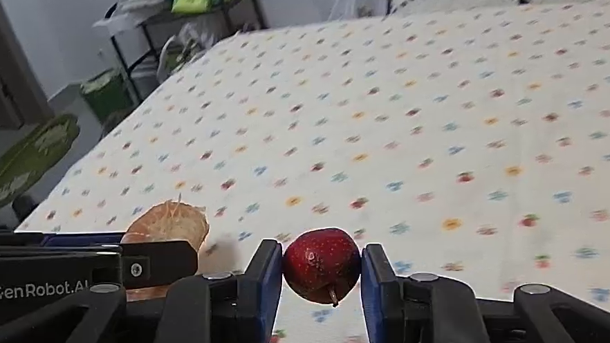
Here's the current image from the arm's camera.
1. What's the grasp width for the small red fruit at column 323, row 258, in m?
0.019 m, roughly.
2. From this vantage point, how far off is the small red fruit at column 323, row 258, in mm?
It's roughly 130 mm from the lens.
